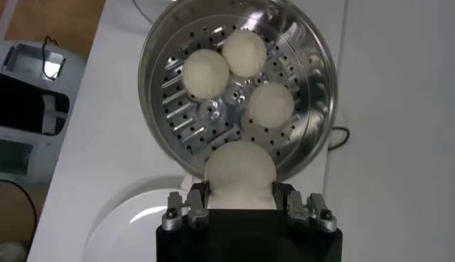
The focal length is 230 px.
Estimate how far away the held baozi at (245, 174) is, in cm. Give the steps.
Real size ≈ 7.2 cm
Endpoints: (205, 174), (276, 174)
Apparent size = 276 - 205 = 71 px
Distance = focal length × real size / apparent size = 230 × 7.2 / 71 = 23.3 cm
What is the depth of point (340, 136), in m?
0.599
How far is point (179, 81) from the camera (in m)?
0.382
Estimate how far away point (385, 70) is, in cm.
65.0
